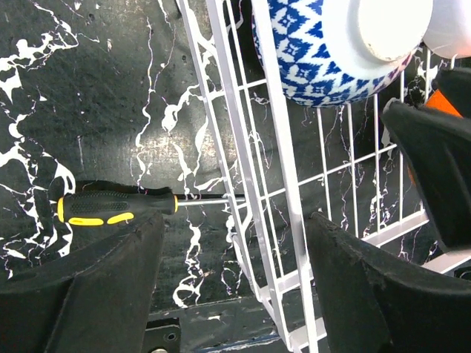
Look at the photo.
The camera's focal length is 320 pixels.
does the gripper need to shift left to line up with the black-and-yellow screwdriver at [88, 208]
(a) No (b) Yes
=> (b)
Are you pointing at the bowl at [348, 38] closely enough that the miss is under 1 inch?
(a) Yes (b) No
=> (b)
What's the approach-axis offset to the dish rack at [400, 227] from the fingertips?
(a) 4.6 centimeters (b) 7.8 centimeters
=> (b)
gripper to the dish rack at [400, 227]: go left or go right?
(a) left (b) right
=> (b)
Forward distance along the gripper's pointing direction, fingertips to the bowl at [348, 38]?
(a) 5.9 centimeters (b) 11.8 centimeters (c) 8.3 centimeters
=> (c)
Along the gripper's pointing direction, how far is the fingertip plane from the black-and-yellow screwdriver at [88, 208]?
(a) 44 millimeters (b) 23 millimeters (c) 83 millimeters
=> (a)
